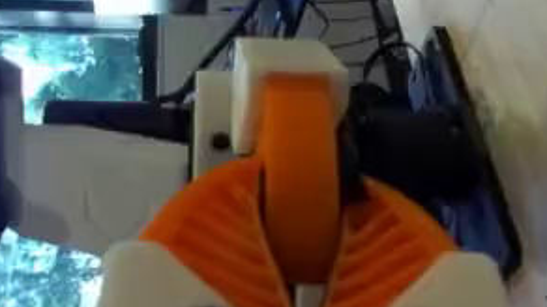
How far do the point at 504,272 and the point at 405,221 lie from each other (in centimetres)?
27.1

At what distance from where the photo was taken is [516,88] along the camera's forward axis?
0.406 meters

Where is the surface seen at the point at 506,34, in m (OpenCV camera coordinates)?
(0.145, -0.074, 0.419)

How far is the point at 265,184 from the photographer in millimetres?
177

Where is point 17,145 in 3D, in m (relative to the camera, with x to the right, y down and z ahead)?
(-0.116, -0.004, 0.314)

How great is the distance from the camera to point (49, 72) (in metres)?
3.519

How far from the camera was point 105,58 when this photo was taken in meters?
3.569

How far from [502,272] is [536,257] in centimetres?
3.1

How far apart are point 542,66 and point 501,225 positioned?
0.328 feet

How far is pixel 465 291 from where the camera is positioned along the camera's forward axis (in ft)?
0.480

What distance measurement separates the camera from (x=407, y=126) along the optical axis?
0.447 m

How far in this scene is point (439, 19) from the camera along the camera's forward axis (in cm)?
52.4

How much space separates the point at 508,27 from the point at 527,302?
16.6 cm

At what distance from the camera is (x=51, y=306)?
2.856 meters

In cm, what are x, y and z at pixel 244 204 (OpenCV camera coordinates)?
(-0.7, 1.3, 17.4)

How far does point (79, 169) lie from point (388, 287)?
0.627 ft

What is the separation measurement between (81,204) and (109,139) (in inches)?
1.26

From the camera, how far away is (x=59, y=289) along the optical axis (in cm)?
290.7
